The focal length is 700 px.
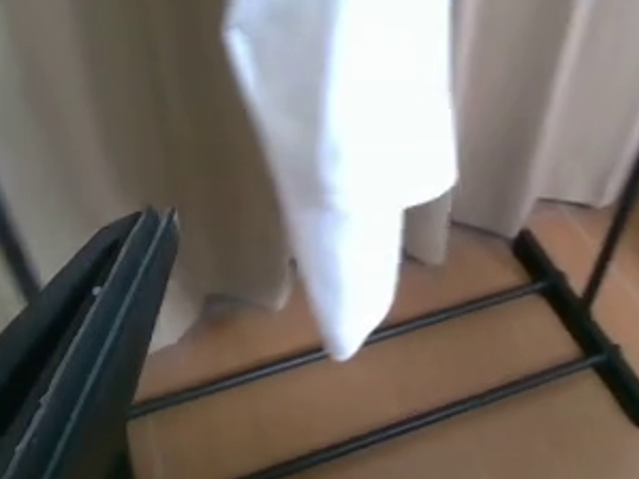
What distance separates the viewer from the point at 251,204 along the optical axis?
989 mm

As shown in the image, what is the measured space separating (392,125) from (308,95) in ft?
0.153

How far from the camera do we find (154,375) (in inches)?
43.76

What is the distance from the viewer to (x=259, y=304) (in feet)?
3.801

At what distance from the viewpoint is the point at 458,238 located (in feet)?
4.254

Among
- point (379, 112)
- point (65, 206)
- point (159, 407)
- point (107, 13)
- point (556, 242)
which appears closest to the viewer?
point (379, 112)

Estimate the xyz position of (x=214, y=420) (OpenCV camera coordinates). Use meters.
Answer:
(-0.155, 0.271, 1.065)

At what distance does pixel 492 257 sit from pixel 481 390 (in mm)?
282

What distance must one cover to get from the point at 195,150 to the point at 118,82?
16.2 cm

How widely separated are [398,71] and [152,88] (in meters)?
0.548

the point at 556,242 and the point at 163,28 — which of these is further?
the point at 556,242

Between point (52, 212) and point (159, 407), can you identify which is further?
point (159, 407)

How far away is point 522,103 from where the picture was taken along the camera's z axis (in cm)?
105.6

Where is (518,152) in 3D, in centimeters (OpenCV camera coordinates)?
(32.5, -14.2, 112.4)

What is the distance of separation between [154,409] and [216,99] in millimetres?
490

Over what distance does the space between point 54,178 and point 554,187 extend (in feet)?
2.864

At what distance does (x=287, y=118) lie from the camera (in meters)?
0.392

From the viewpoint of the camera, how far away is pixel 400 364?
1116 millimetres

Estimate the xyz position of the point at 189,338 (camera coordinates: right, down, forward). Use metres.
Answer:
(-0.208, 0.160, 1.151)

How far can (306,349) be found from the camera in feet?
3.725

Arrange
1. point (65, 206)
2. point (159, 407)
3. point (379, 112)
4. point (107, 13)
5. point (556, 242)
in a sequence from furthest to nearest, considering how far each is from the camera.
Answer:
point (556, 242)
point (159, 407)
point (65, 206)
point (107, 13)
point (379, 112)

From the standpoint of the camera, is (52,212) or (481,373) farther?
(481,373)

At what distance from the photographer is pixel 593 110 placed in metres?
1.159
